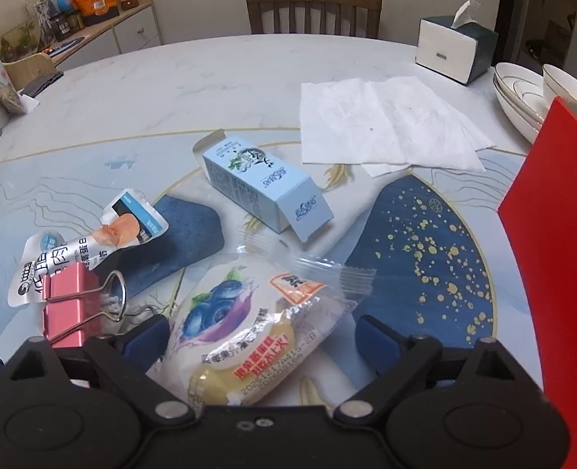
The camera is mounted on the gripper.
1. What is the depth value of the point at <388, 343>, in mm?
106 millimeters
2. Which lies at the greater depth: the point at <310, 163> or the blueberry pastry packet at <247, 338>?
The point at <310, 163>
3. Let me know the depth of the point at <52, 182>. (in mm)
249 millimeters
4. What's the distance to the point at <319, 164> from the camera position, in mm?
240 millimeters
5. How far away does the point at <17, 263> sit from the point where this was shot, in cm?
18.9 centimeters
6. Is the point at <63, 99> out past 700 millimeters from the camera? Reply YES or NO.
NO
